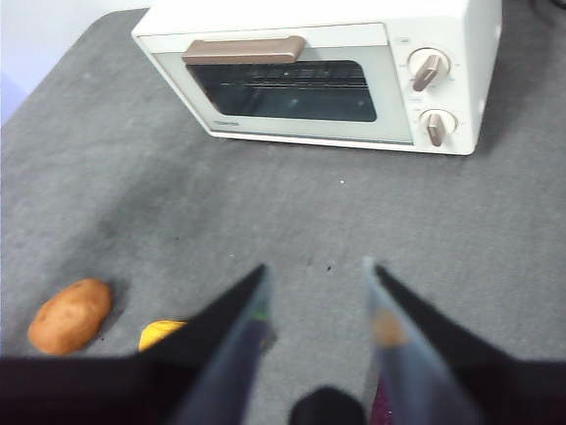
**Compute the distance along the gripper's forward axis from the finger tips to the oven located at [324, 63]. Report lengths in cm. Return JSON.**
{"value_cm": 33.8}

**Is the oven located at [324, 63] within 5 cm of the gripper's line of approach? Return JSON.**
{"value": true}

